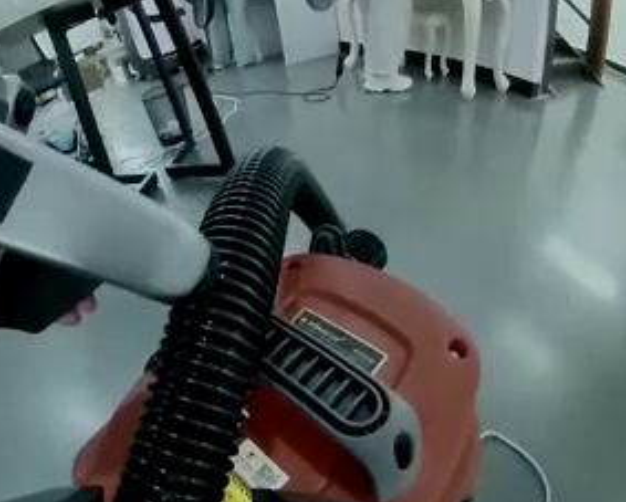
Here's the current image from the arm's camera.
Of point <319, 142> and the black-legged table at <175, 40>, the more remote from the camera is point <319, 142>.
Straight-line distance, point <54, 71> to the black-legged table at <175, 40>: 236.3 cm.
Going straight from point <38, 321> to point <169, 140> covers 175.6 cm.
